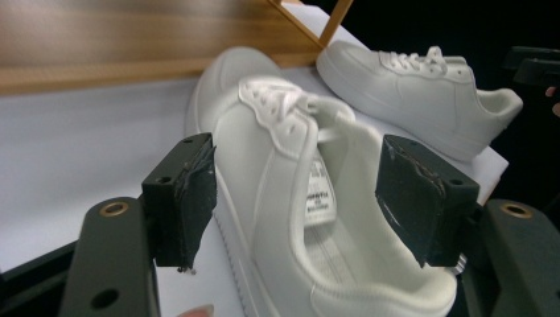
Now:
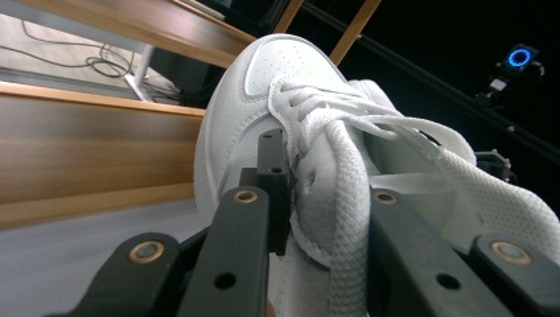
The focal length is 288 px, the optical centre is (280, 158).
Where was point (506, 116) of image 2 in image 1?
out of view
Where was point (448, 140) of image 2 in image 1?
moved
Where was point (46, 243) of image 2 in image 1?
[103, 105]
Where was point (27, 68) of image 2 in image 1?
out of view
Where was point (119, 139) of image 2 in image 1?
[158, 13]
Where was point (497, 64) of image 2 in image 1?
out of view
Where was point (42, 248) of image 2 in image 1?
[100, 109]
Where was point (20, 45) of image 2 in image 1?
out of view
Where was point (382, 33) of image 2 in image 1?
out of view
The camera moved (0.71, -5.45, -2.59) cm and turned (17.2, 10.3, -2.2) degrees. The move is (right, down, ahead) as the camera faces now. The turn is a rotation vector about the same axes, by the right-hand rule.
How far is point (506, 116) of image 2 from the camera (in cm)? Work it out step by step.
Match in image 1: out of view, so can't triangulate
Estimated depth ≈ 106.4 cm
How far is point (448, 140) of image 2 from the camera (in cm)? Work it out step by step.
Match in image 1: it moved, so can't triangulate
Estimated depth ≈ 11.5 cm
